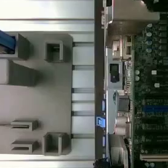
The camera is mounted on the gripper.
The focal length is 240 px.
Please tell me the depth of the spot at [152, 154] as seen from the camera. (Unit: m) The camera is 0.384 metres from the spot at [152, 154].
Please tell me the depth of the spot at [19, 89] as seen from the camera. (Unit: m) The camera is 0.424 metres from the spot at [19, 89].
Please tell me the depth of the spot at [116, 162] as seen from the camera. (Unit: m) The camera is 0.142 metres from the spot at [116, 162].
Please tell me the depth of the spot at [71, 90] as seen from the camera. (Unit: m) The camera is 0.421 metres from the spot at [71, 90].
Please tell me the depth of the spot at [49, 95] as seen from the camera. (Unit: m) The camera is 0.420 metres from the spot at [49, 95].
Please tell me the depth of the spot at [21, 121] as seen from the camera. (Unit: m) The camera is 0.408 metres from the spot at [21, 121].
